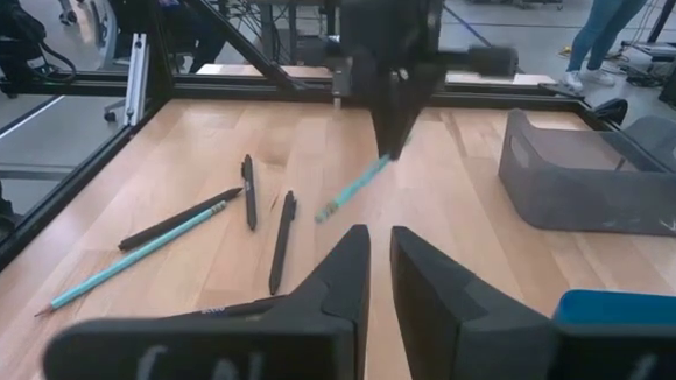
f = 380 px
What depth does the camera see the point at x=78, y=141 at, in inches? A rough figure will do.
91 inches.
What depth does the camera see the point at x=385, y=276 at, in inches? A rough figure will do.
14 inches.
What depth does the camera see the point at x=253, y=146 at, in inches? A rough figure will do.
21 inches.
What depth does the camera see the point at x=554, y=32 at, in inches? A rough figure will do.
173 inches.
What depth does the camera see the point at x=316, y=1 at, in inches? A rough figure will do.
70 inches.
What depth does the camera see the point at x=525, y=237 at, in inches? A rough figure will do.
16 inches.
